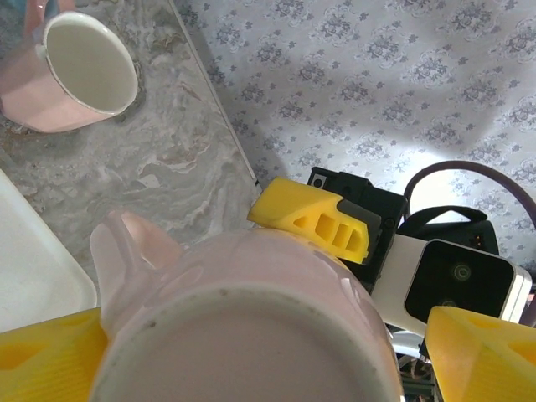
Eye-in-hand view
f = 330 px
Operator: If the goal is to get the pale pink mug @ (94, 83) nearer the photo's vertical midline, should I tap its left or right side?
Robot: left
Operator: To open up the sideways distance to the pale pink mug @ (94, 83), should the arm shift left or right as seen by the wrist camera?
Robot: right
